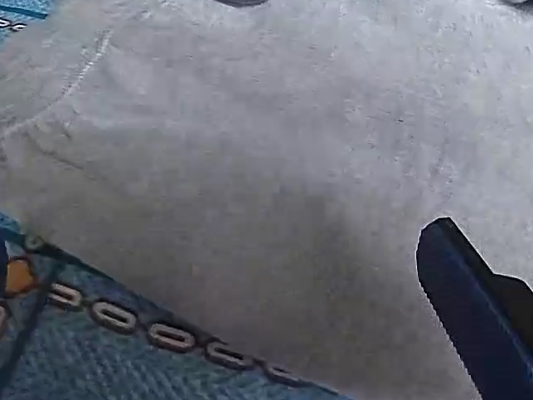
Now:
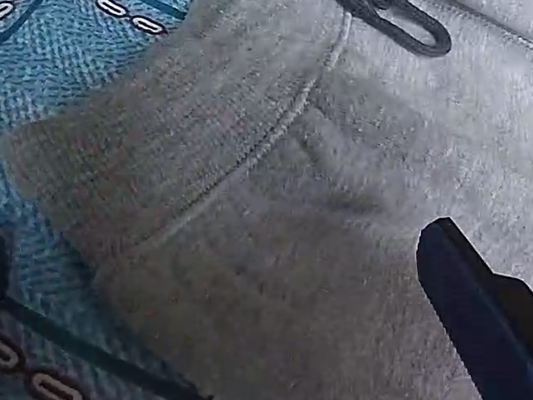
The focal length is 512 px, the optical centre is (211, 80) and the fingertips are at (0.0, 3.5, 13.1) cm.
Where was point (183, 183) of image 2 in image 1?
[15, 105]
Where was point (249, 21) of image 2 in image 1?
[78, 4]
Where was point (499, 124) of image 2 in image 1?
[310, 43]
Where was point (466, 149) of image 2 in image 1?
[266, 64]
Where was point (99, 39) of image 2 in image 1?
out of view
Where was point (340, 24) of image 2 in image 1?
out of view
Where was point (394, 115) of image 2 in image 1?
[196, 47]
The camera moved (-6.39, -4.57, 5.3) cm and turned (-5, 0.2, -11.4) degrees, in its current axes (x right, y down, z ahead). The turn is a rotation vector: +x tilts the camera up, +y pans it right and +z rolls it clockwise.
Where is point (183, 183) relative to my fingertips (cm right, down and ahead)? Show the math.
In image 1: (15, 105)
Lens distortion: too large to triangulate
Estimated depth ≈ 12.5 cm
Right of the camera = (x - centre x) * depth / focal length = (183 - 211) * 12.5 / 512 = -0.7 cm
Down from the camera = (y - centre y) * depth / focal length = (183 - 80) * 12.5 / 512 = 2.5 cm
From the fingertips = (right, down, depth) - fingertips = (-0.7, 2.5, 12.5) - (0.0, 3.5, 13.1) = (-0.7, -1.0, -0.6) cm
Is that point where the fingertips would close? maybe
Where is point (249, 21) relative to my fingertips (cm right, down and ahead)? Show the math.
In image 1: (78, 4)
Lens distortion: small
Corrected for the turn = (78, 4) rotated by (5, -0.2, 11.4) degrees = (96, -68)
Parallax in x = 96 - 249 = -153 px
Pixels from centre = 96 - 211 = -115 px
Depth = (focal length * move right - pixels from centre * move ahead) / parallax = (512 * (-6.39) - (-115) * 5.3) / (-153) = (-3271.68 - (-609.5)) / (-153) = -2662.18 / (-153) = 17.4 cm
Right of the camera = (x - centre x) * depth / focal length = (249 - 211) * 17.4 / 512 = 1.3 cm
Down from the camera = (y - centre y) * depth / focal length = (21 - 80) * 17.4 / 512 = -2.0 cm
From the fingertips = (right, down, depth) - fingertips = (1.3, -2.0, 17.4) - (0.0, 3.5, 13.1) = (1.3, -5.5, 4.3) cm
Is that point where the fingertips would close? no
